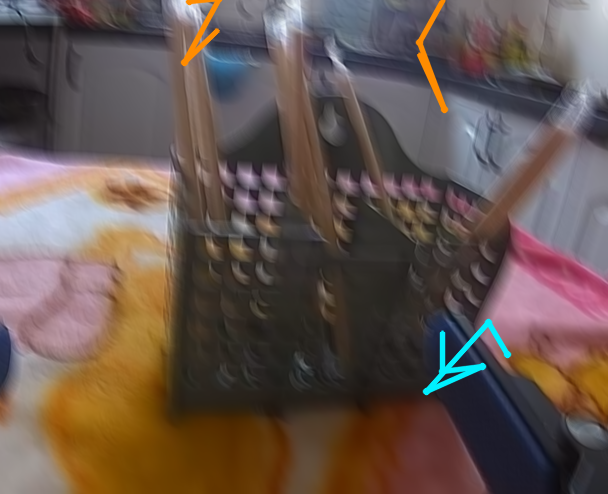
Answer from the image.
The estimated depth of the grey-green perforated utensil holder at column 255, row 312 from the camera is 9.3 in.
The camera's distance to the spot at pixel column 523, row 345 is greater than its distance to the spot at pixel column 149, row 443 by 5.7 in.
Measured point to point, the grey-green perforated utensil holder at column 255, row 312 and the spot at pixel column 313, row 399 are 2.8 in apart.
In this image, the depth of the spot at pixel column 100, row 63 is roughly 56.7 in.
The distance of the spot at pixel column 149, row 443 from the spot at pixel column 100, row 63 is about 59.2 in.
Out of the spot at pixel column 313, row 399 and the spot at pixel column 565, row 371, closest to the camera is the spot at pixel column 313, row 399.
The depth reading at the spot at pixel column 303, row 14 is 9.0 in.
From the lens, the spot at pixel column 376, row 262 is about 9.4 in away.
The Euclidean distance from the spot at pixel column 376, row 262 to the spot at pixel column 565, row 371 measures 8.5 in.
